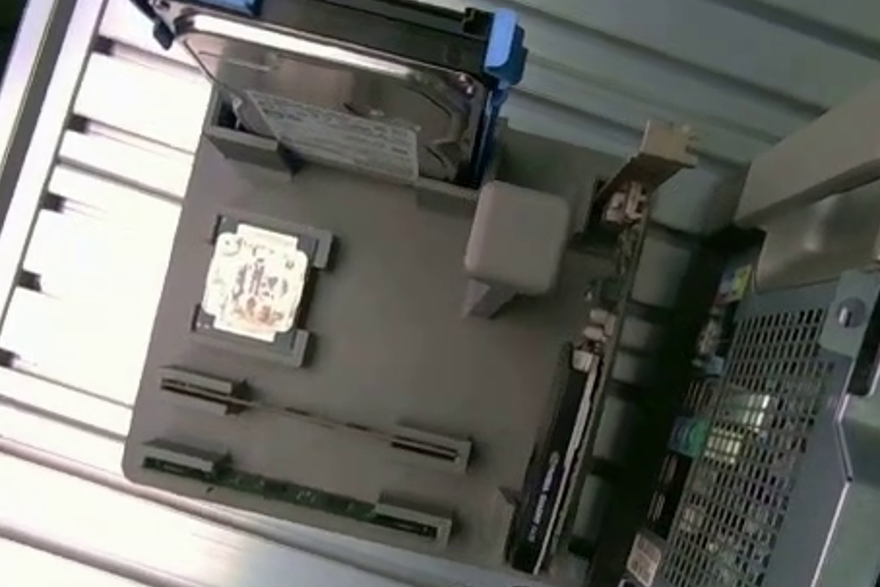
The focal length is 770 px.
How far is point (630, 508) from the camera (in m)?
0.362
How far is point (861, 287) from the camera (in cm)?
22.1
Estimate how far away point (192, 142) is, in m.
0.366
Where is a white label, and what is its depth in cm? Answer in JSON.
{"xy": [330, 136], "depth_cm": 30.0}
